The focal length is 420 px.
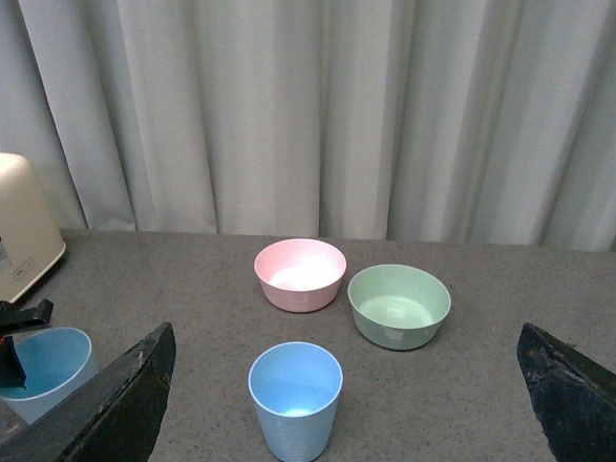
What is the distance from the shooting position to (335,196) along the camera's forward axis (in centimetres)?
68.7

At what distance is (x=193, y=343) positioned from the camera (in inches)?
19.01

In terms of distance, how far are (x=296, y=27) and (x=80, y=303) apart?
0.46 metres

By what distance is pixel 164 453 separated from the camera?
1.195 feet

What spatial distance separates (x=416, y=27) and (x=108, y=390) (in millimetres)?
612

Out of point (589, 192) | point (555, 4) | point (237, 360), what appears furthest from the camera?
point (589, 192)

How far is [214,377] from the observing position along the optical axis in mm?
439

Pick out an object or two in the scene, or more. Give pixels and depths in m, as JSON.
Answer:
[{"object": "pale pleated curtain", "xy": [386, 99], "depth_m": 0.578}]

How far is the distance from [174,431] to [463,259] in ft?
1.54

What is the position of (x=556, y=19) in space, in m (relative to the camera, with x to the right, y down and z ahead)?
(0.323, -0.275, 0.547)

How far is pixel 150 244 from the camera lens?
2.213 ft

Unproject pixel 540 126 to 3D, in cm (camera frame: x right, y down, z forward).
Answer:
(33.8, -15.2, 60.8)

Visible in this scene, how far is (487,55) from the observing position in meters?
0.56

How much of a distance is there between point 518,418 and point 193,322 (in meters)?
0.37

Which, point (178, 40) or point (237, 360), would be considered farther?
point (178, 40)

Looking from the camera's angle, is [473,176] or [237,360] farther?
[473,176]

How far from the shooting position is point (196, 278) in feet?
1.95

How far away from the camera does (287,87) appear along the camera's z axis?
1.871 feet
